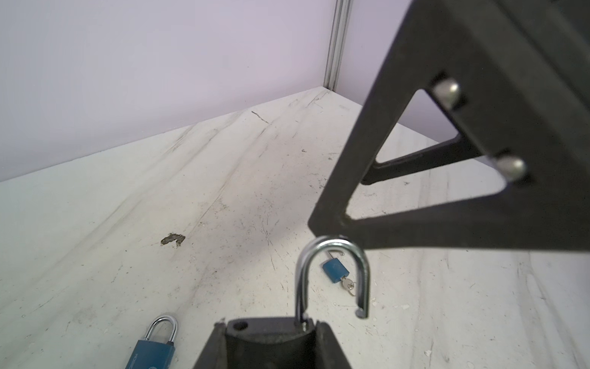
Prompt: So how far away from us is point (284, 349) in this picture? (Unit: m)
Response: Point (284, 349) sits about 0.084m away.

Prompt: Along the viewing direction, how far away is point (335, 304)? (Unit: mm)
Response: Estimated at 301mm.

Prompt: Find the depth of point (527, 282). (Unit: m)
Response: About 0.358m from the camera.

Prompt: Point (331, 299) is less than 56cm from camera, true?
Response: Yes.

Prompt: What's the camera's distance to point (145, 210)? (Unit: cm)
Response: Depth: 37.2cm.

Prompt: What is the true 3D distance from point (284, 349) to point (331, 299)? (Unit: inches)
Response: It's about 9.4in.

